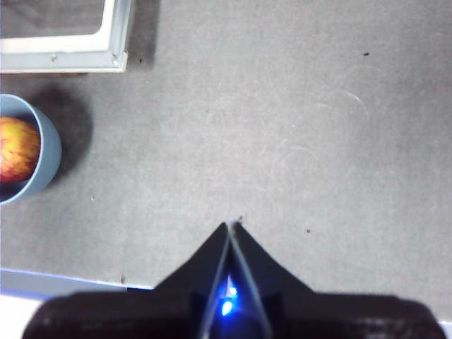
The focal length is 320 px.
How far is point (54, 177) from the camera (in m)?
0.387
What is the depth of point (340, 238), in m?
0.311
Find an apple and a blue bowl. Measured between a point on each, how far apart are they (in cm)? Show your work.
Apple: at (21, 140), depth ≈ 33.8 cm
Blue bowl: at (13, 106), depth ≈ 36.4 cm
Difference across the image ≈ 5.0 cm
Depth difference = 36.4 − 33.8 = 2.6 cm
Straight-line distance = √(difference across the image² + depth difference²) = √(5.0² + 2.6²) = 5.6 cm
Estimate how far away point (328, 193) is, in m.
0.318
